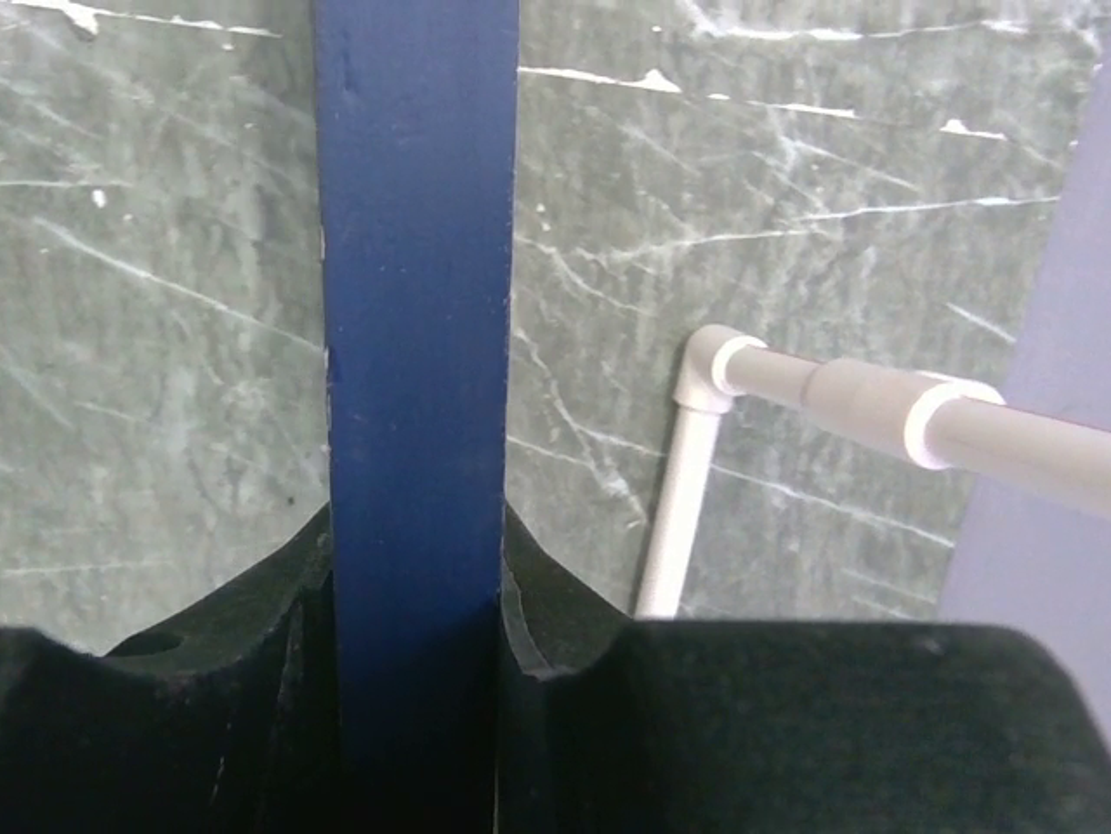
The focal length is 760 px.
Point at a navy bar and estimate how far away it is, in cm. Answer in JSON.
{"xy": [419, 56], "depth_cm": 6.3}
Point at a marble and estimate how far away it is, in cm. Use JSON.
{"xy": [792, 157], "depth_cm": 43.1}
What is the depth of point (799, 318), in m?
0.462
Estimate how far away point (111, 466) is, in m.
0.407
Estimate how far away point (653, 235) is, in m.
0.429
